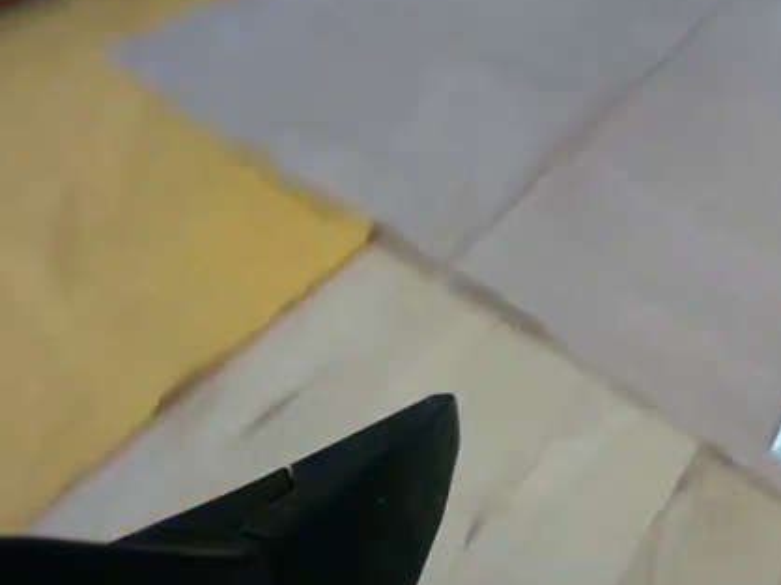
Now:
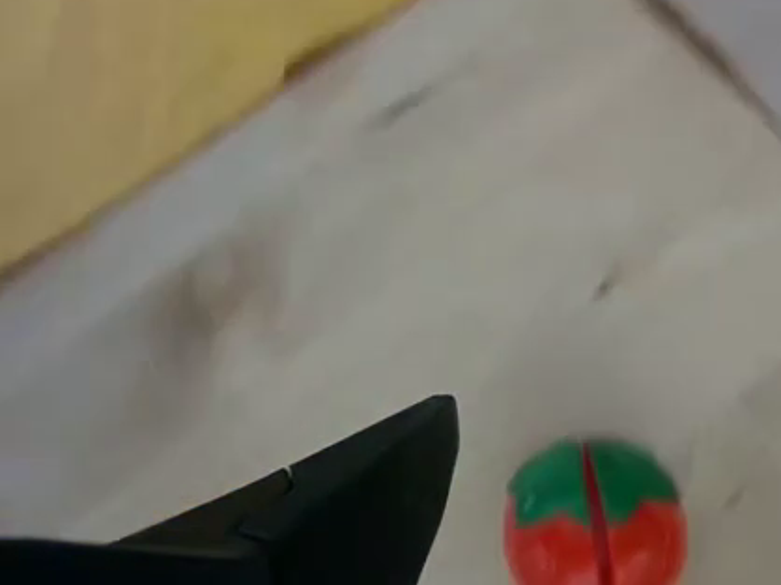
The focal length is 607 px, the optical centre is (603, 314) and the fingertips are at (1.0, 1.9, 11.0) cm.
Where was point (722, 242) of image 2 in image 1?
[563, 468]
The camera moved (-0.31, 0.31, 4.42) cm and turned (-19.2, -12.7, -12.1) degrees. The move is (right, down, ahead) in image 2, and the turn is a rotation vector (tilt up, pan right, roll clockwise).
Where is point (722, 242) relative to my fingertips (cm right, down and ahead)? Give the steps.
In image 1: (563, 468)
Lens distortion: small
With the camera's turn undone = (563, 468) rotated by (19.2, 12.7, 12.1) degrees = (688, 265)
Parallax in x = 688 − 722 = -34 px
Pixels from centre = 688 − 603 = 85 px
Depth = (focal length × move right − pixels from centre × move ahead) ÷ parallax = (607 × (-0.31) − 85 × 4.42) ÷ (-34) = (-188.17 − 375.7) ÷ (-34) = -563.87 ÷ (-34) = 16.6 cm
Right of the camera = (x − centre x) × depth ÷ focal length = (722 − 603) × 16.6 ÷ 607 = 3.3 cm
Down from the camera = (y − centre y) × depth ÷ focal length = (242 − 314) × 16.6 ÷ 607 = -2.0 cm
Offset = (right, down, depth) − fingertips = (3.3, -2.0, 16.6) − (1.0, 1.9, 11.0) = (2.3, -3.9, 5.6) cm
Would closing now pinch that exact spot? no
